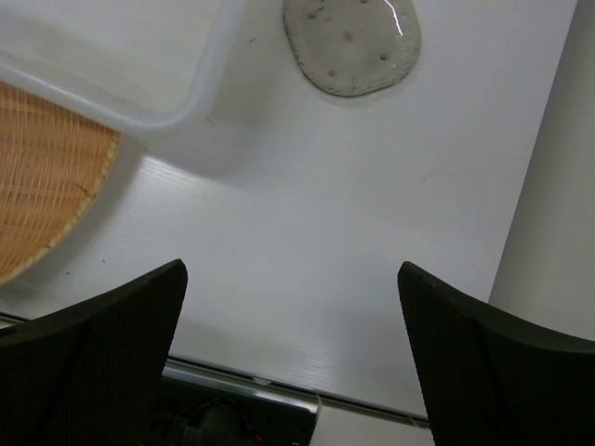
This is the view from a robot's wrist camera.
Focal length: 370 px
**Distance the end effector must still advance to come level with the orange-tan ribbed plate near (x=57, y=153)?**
Estimated 19.4 centimetres.

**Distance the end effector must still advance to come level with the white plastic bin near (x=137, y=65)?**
Estimated 27.5 centimetres.

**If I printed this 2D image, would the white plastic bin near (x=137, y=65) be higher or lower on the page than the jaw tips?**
The white plastic bin near (x=137, y=65) is higher in the 2D image.

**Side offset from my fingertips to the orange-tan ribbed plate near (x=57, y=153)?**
Best guess: 23.8 centimetres left.

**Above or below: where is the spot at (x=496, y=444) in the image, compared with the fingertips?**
In the image, the spot at (x=496, y=444) is below the fingertips.

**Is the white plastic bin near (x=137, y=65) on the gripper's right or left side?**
The white plastic bin near (x=137, y=65)? left.

